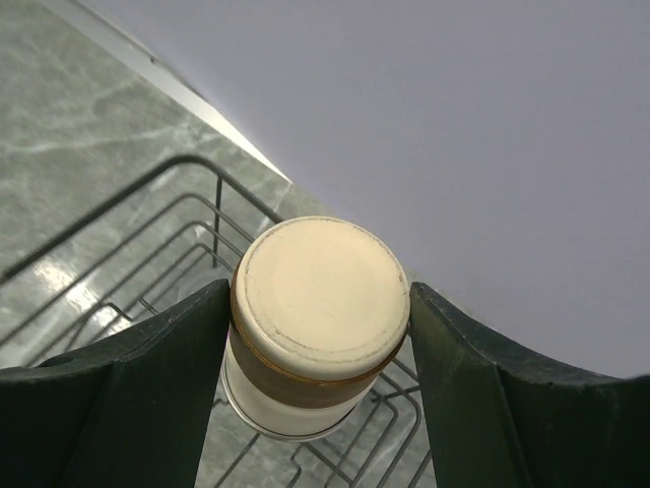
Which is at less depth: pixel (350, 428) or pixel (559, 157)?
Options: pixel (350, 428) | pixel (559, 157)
pixel (559, 157)
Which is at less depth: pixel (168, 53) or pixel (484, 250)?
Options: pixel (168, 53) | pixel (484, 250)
pixel (484, 250)
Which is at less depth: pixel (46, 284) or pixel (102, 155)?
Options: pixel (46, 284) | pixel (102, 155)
pixel (46, 284)
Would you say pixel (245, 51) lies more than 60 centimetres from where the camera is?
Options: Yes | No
No
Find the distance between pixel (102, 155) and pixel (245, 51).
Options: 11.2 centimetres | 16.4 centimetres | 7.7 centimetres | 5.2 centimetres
16.4 centimetres
